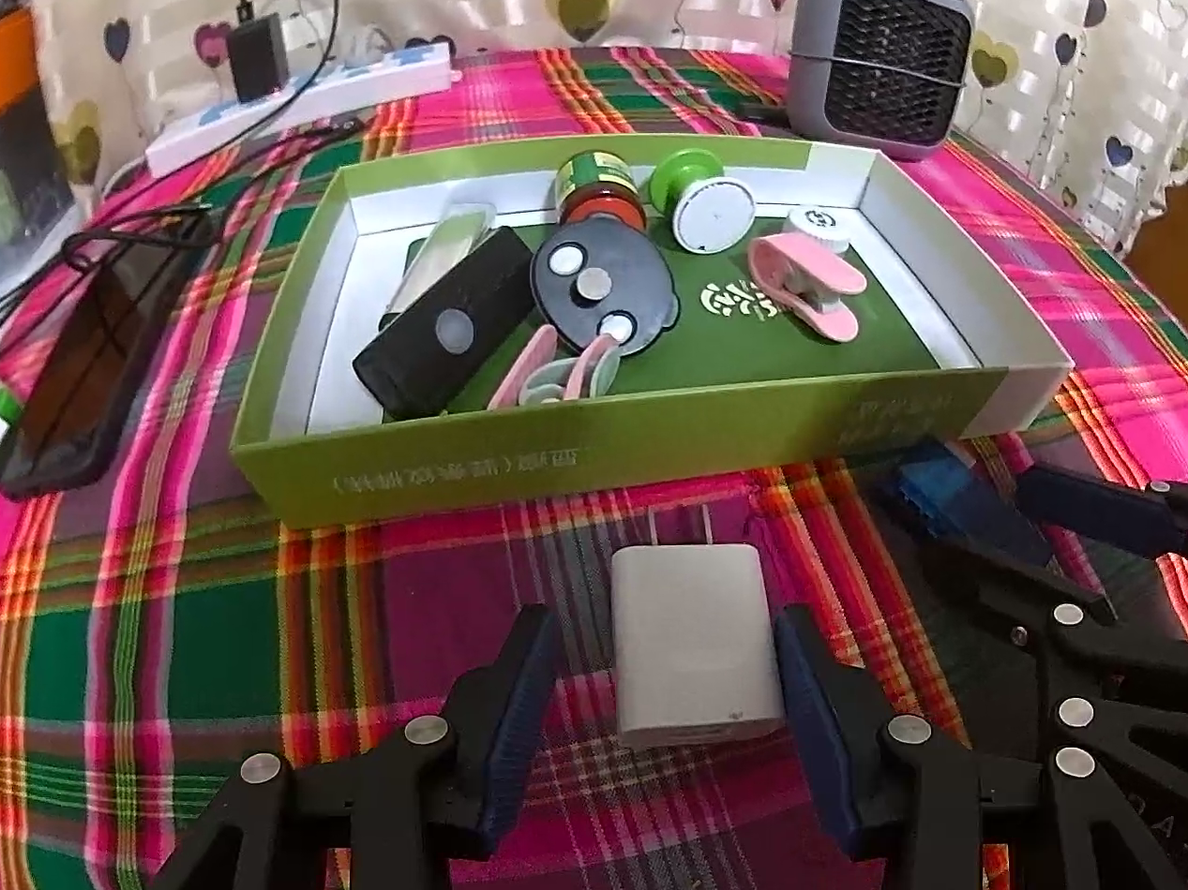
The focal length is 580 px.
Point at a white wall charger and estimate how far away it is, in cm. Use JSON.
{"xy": [696, 647], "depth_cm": 10.8}
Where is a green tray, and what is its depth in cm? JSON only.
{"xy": [567, 467], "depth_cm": 13.4}
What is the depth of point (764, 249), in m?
0.193
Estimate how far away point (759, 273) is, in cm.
20.0
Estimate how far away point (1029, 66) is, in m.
0.469
